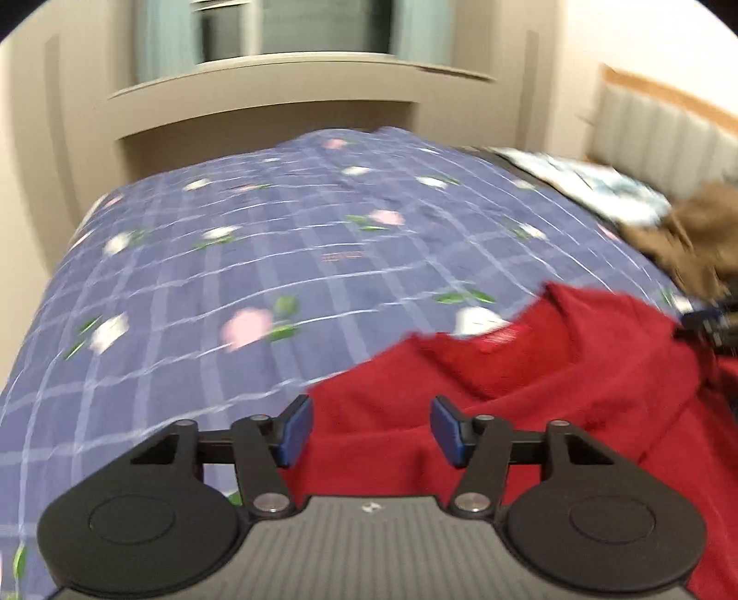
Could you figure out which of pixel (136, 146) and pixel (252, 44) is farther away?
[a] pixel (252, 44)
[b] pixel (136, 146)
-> [a] pixel (252, 44)
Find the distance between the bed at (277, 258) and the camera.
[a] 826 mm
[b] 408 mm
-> [b] 408 mm
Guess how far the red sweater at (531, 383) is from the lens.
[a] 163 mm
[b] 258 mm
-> [b] 258 mm
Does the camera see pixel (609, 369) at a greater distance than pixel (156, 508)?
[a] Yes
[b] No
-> [a] Yes
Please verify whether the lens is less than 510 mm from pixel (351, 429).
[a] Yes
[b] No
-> [a] Yes
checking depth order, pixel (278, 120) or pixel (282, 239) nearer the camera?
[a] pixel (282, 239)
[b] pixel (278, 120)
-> [a] pixel (282, 239)
